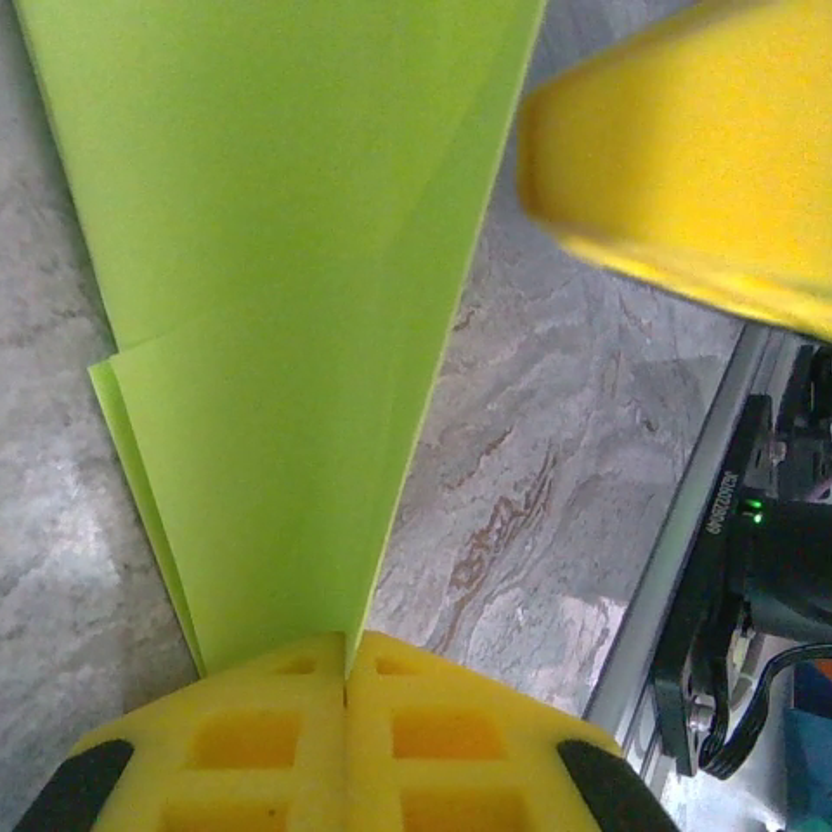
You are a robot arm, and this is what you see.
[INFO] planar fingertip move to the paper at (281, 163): 8 mm left, 64 mm up.
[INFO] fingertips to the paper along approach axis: 19 mm.
